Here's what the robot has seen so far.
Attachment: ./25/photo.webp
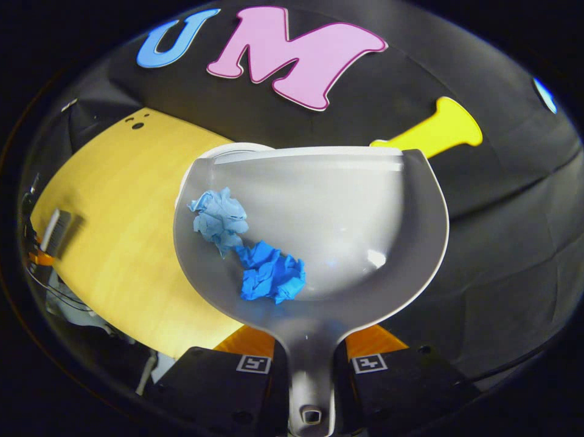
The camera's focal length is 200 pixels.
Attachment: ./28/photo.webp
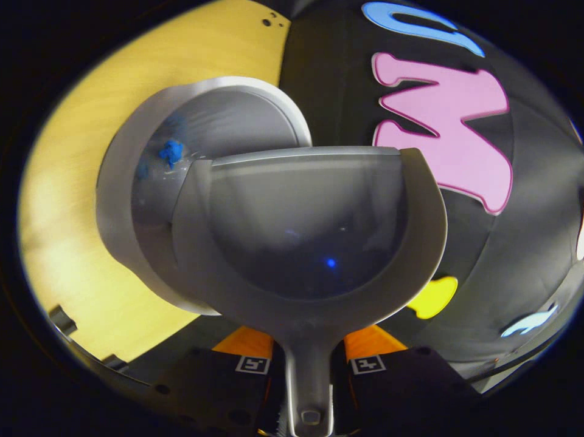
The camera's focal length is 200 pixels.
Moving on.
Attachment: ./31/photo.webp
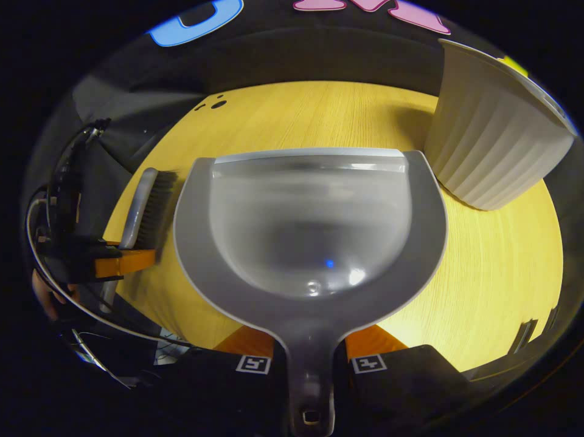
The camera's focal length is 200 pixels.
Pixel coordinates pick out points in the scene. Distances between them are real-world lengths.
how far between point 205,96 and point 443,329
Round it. About 32 in
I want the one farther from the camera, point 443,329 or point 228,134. Point 228,134
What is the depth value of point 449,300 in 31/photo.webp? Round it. About 5 in
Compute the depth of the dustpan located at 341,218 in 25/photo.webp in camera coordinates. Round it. About 6 in
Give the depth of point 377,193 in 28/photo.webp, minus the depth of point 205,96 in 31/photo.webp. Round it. -13 in
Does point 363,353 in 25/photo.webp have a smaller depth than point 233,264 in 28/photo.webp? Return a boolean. True
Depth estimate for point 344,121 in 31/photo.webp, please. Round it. About 11 in
